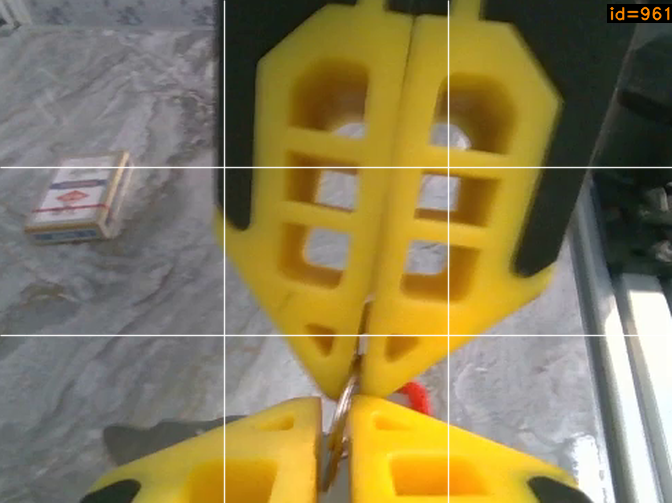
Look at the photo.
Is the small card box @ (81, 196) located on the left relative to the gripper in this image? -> yes
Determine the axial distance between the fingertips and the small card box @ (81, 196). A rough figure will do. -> 31 cm
